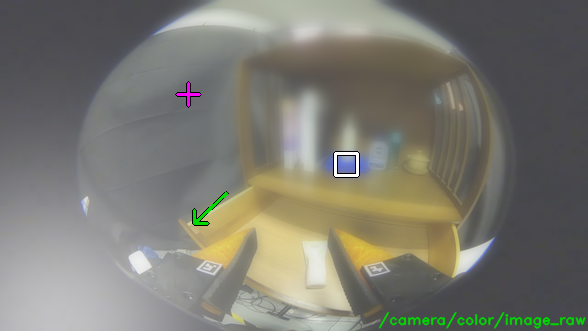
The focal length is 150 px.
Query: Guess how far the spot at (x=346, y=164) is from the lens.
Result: Somewhere near 16.9 inches.
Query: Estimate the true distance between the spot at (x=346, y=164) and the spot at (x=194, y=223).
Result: They're about 16.8 inches apart.
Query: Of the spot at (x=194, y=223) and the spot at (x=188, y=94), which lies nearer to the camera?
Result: Closer: the spot at (x=194, y=223)
